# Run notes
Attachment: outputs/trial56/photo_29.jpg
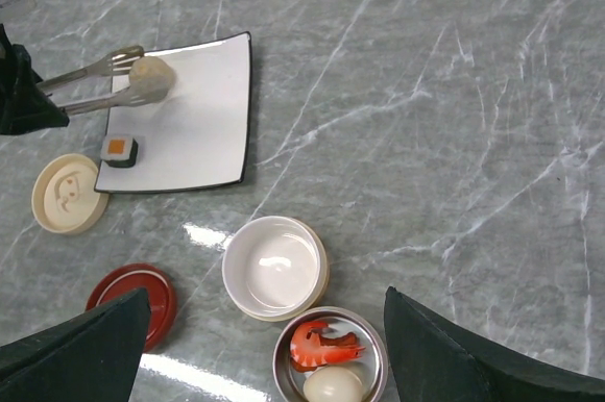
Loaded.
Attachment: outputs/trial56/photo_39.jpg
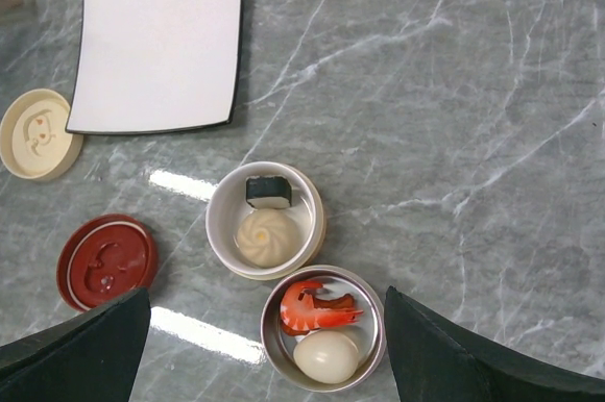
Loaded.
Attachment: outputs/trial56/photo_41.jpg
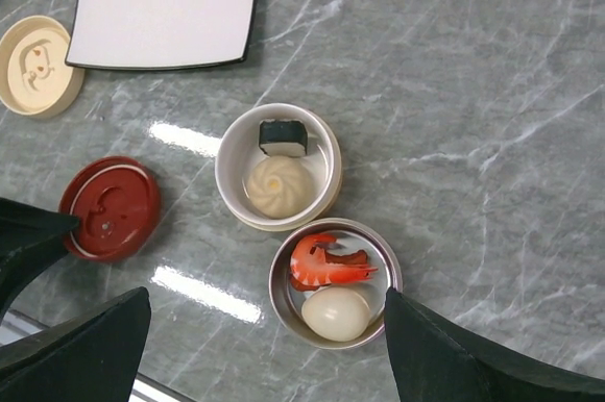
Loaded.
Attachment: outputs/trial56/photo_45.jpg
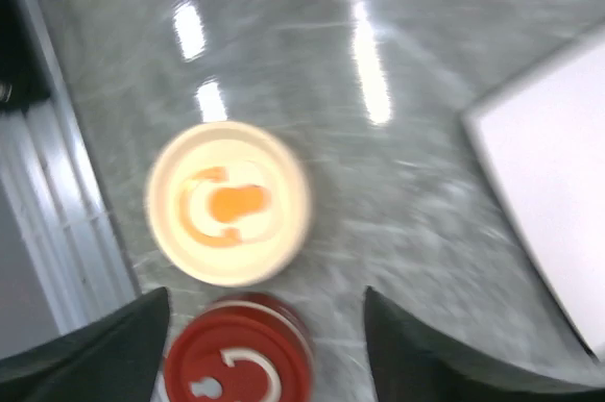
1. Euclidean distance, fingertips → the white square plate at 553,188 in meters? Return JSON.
{"value_m": 0.264}
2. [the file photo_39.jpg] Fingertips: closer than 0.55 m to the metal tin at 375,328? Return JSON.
{"value": true}
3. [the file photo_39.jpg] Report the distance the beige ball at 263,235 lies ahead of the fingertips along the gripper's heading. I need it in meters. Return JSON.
{"value_m": 0.179}
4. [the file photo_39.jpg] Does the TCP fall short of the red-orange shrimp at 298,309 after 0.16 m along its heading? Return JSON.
{"value": false}
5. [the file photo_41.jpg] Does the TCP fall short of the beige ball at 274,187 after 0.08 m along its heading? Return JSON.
{"value": true}
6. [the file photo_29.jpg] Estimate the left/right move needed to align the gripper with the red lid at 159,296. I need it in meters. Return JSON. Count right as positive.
{"right_m": -0.144}
